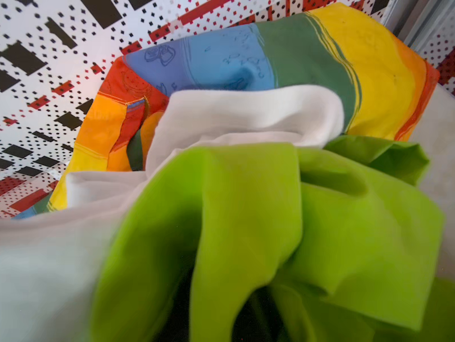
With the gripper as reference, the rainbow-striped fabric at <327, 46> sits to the right.
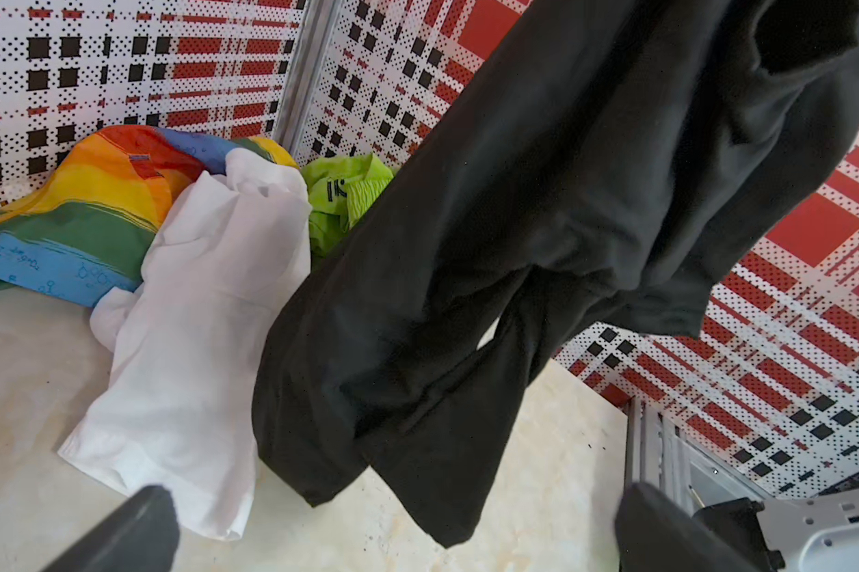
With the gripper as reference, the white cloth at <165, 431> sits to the left.
